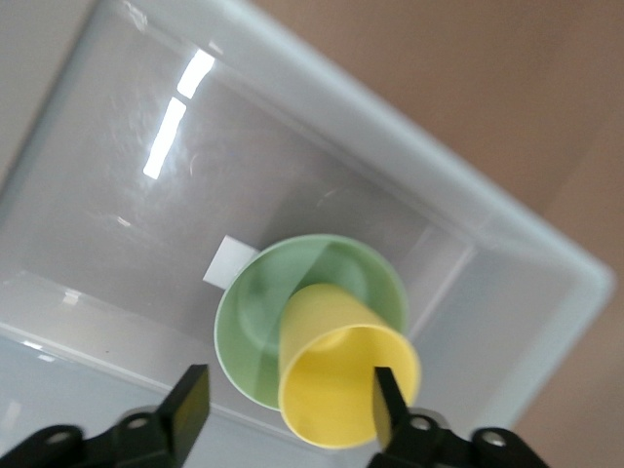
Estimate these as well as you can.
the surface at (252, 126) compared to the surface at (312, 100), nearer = The surface at (312, 100)
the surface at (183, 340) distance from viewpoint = 27.3 cm
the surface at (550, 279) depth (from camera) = 22.8 cm
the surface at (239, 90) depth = 23.6 cm
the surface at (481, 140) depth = 27.7 cm
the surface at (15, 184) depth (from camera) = 22.6 cm
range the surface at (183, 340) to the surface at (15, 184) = 14.4 cm
